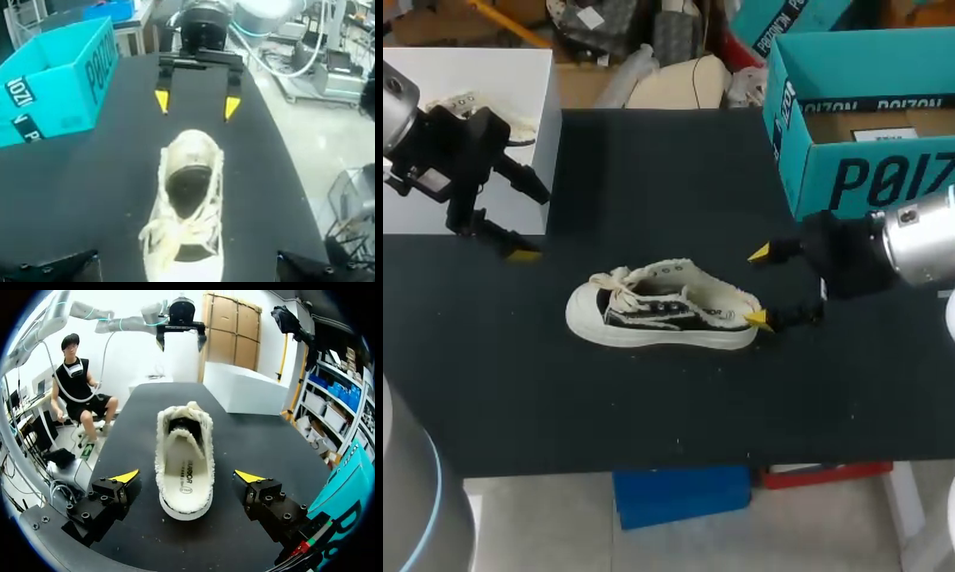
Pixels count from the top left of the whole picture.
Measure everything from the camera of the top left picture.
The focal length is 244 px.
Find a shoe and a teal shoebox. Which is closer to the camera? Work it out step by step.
Shoe: pixel (185, 220), depth ≈ 25.8 cm
Teal shoebox: pixel (47, 88), depth ≈ 39.0 cm
Comparison: 25.8 < 39.0
Closer to the camera: shoe
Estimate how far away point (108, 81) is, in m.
0.61
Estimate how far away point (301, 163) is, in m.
1.38
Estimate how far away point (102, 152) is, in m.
0.44
